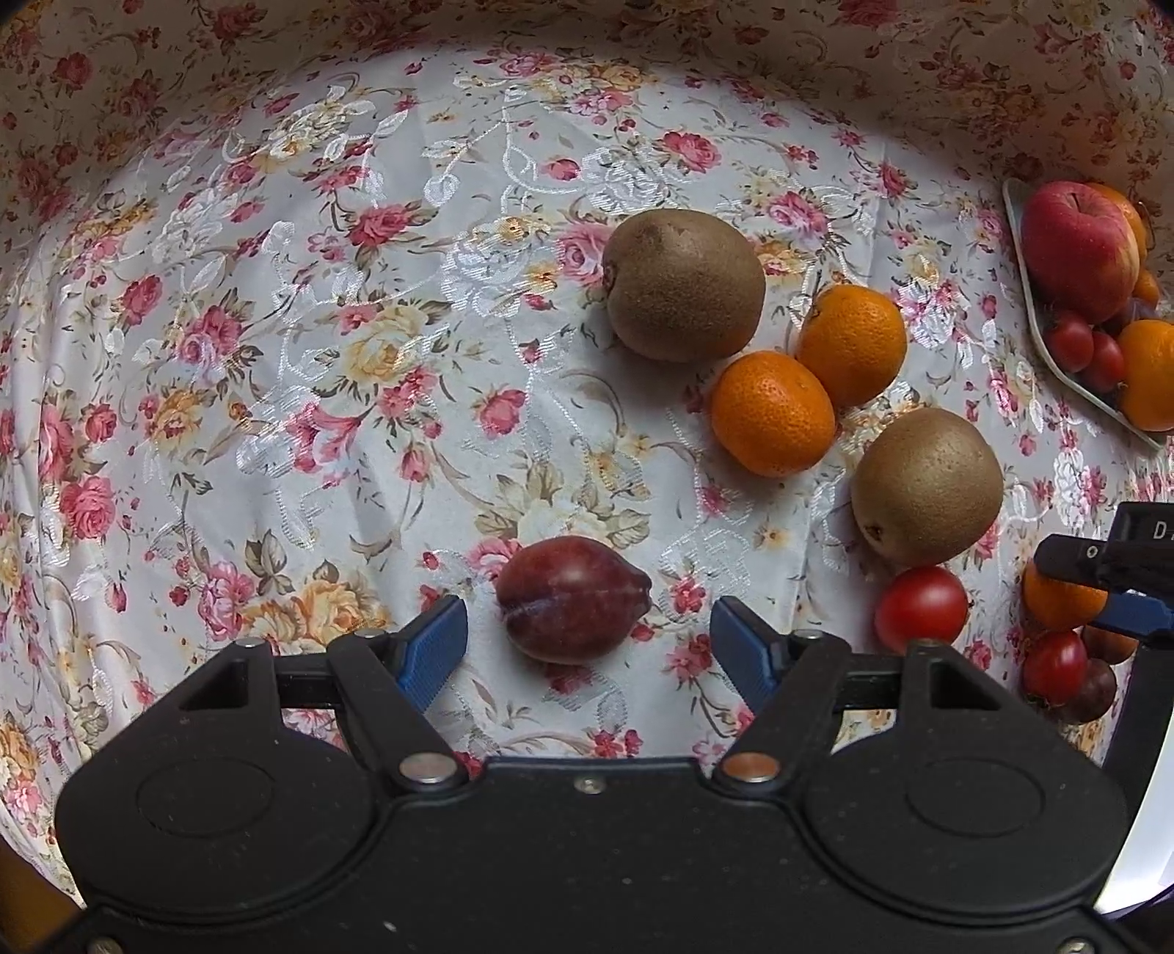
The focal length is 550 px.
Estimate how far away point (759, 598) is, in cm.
17.1
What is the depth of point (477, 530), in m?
0.16
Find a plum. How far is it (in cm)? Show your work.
Pixel: (573, 599)
Endpoints: (513, 554), (620, 643)
Apparent size = √((620 − 513)² + (643 − 554)²) = 139 px
Real size ≈ 3.7 cm
Distance from the camera = focal length × real size / apparent size = 550 × 3.7 / 139 = 14.6 cm
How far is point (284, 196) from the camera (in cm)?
17.9
